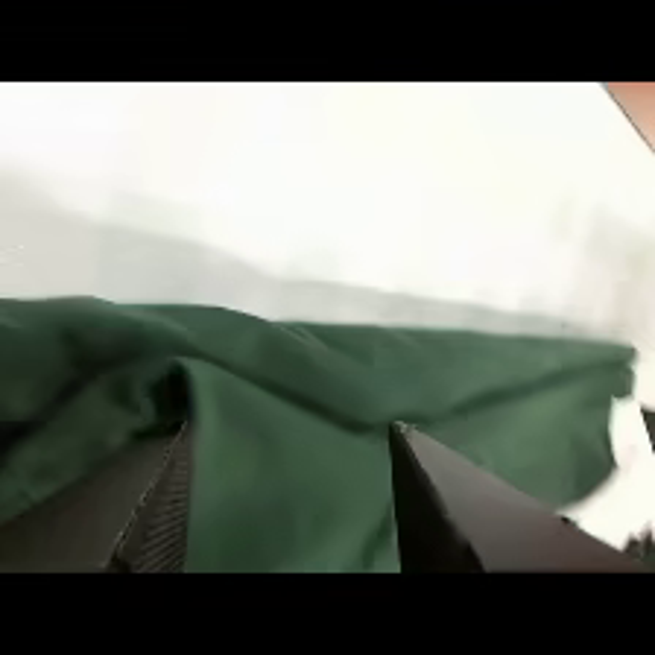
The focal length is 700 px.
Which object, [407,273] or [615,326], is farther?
[615,326]

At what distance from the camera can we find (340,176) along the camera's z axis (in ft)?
0.874

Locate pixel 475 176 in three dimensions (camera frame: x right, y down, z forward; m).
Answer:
(0.083, -0.079, 0.343)

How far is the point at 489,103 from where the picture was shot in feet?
1.086

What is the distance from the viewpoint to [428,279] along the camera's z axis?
0.340 m

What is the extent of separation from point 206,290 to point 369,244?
0.089 metres

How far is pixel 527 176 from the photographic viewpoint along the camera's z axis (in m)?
0.386

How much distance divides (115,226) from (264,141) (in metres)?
0.061

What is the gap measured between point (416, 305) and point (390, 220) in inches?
2.15

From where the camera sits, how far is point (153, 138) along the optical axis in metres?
0.199

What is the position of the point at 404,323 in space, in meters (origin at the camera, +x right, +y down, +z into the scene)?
(0.048, -0.007, 0.337)

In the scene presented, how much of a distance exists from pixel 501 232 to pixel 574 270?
0.436 feet

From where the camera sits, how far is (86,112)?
181 mm

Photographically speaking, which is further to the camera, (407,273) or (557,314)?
(557,314)

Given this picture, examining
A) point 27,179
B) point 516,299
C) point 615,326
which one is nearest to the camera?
point 27,179

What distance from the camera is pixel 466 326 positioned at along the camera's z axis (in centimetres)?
38.8

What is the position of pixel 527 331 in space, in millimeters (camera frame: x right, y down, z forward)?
(143, -4, 453)

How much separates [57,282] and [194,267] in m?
0.048

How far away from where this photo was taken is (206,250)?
227mm

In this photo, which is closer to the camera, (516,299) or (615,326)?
(516,299)

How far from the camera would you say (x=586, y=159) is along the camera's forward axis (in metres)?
0.442

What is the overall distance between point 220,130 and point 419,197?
122mm

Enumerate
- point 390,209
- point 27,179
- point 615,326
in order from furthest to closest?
point 615,326, point 390,209, point 27,179
